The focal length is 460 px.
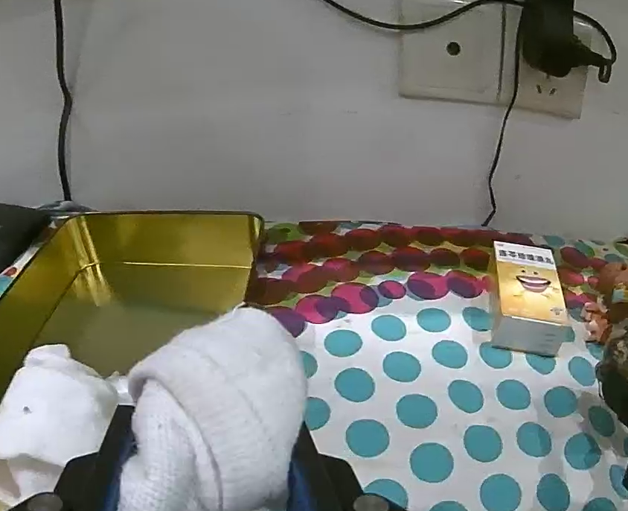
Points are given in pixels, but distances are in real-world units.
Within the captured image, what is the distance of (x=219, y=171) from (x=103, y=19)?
0.547 feet

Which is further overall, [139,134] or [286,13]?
[139,134]

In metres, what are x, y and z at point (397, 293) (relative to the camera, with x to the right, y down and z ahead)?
(0.062, 0.026, 0.331)

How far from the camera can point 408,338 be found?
294 millimetres

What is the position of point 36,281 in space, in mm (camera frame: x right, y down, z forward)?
(-186, 16, 267)

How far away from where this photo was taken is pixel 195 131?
36.8cm

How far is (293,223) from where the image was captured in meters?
0.414

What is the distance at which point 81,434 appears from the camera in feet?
0.452

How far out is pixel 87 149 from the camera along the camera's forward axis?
0.374 metres

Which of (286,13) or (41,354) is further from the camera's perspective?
(286,13)

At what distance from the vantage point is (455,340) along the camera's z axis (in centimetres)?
29.2

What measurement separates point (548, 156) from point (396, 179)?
0.146 meters

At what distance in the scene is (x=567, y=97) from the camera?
333 mm

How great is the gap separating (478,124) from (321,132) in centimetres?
13.4

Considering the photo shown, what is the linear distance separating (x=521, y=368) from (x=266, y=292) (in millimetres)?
188

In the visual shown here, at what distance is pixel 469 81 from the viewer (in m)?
0.334

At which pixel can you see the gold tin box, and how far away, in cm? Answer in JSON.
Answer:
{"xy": [155, 258], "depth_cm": 33.7}

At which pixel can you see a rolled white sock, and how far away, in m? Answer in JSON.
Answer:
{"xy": [215, 422], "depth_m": 0.091}

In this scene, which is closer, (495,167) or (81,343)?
(81,343)
